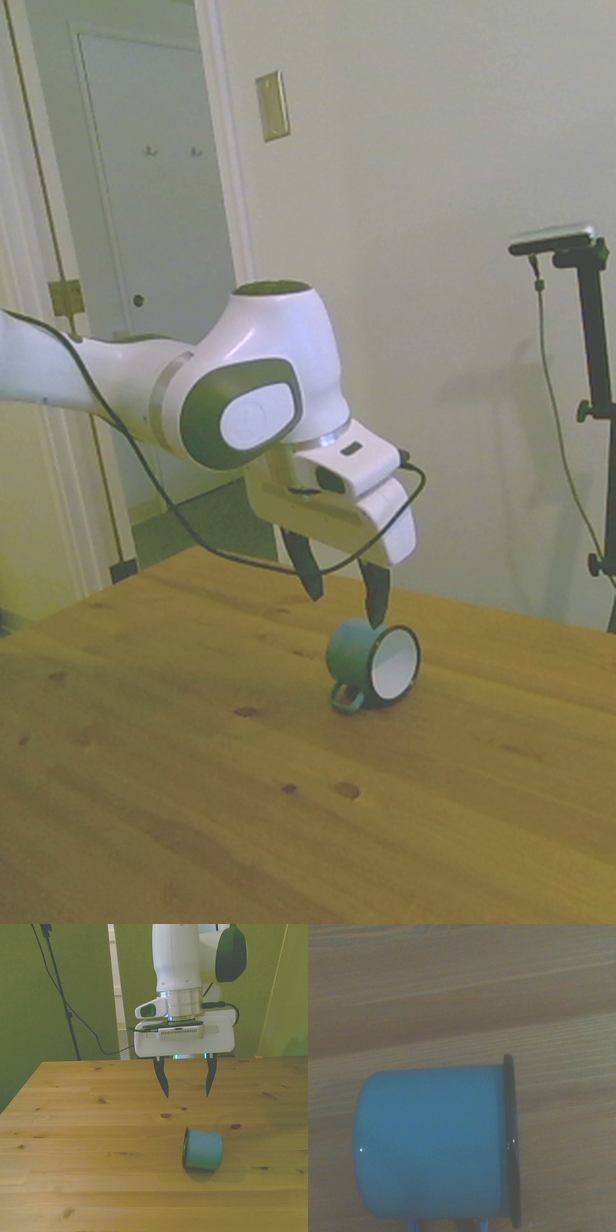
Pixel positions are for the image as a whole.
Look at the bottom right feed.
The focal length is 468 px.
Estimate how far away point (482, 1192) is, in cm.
22.2
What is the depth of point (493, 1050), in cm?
30.8
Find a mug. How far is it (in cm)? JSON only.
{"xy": [435, 1146], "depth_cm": 21.9}
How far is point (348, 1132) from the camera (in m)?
0.303
